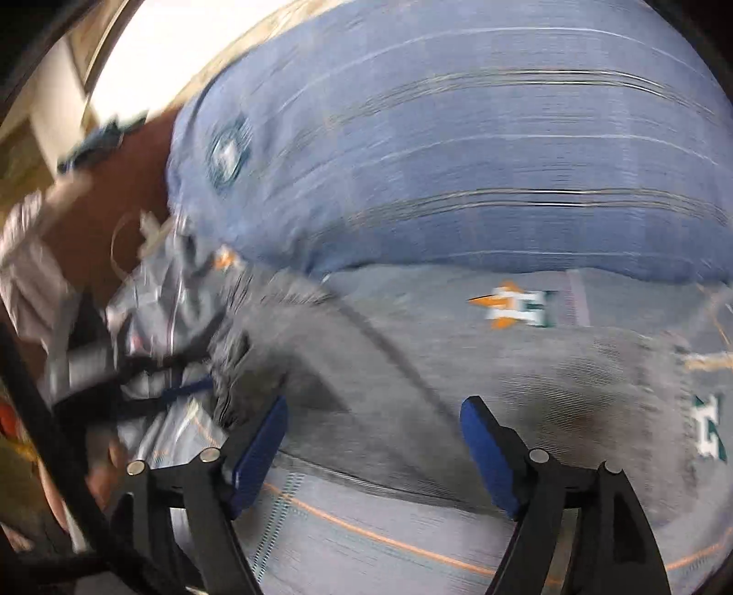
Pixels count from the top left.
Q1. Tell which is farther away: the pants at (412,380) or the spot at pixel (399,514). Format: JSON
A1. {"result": "pants at (412,380)"}

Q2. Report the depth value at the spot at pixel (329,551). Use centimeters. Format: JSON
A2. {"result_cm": 14.8}

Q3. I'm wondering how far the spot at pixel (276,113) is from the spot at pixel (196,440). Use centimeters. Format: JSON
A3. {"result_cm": 46.4}

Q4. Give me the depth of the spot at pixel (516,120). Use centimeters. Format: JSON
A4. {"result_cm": 20.5}

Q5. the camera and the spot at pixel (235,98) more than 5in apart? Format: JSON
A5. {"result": true}

